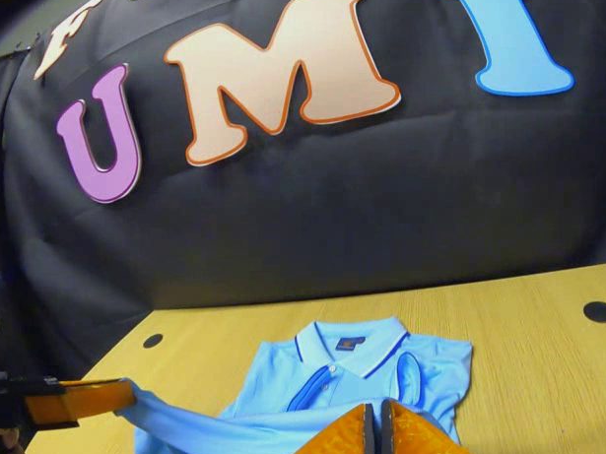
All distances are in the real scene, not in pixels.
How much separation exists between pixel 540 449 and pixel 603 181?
1.639 feet

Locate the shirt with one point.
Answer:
(335, 380)

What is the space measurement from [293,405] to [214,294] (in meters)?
0.37

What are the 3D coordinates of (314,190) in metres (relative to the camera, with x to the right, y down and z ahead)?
(0.017, -0.065, 0.490)

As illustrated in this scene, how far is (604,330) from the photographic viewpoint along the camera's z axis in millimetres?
246

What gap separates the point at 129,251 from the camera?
644 mm

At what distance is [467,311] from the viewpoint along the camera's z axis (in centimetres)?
40.6

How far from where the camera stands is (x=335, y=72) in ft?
1.38

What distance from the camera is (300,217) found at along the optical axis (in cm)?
51.4

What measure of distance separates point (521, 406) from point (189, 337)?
575mm

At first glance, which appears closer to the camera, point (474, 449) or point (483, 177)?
point (474, 449)

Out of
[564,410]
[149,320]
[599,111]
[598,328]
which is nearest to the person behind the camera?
[564,410]

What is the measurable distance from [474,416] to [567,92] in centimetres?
54.6

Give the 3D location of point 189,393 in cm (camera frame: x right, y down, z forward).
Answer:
(-19.1, 27.3, 40.1)

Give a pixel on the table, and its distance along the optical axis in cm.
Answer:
[591, 402], 16.8 cm

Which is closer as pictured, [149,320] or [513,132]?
[513,132]

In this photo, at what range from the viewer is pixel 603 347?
8.82 inches

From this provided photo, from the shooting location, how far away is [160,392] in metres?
0.42

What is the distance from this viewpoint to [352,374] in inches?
13.87
